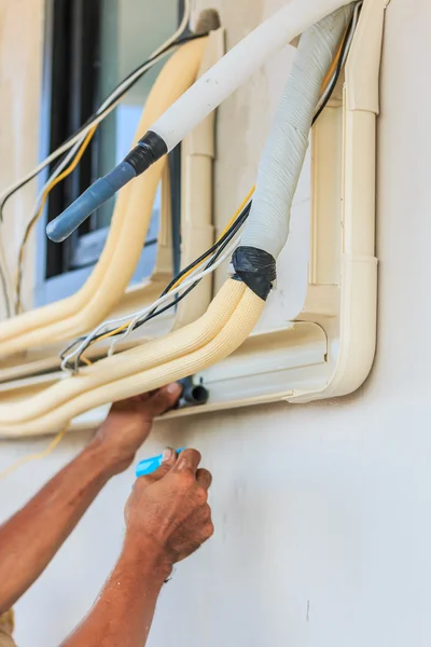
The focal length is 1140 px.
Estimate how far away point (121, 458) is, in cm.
172.8
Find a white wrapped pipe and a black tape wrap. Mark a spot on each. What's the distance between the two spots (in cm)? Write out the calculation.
White wrapped pipe: at (291, 135), depth ≈ 135.3 cm
Black tape wrap: at (254, 270), depth ≈ 132.3 cm
Offset across the image ≈ 16.7 cm
Depth offset = 135.3 − 132.3 = 3.0 cm
Straight-line distance = √(offset across the image² + depth offset²) = √(16.7² + 3.0²) = 17.0 cm
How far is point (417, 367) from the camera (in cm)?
132.0
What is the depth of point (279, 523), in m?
1.493
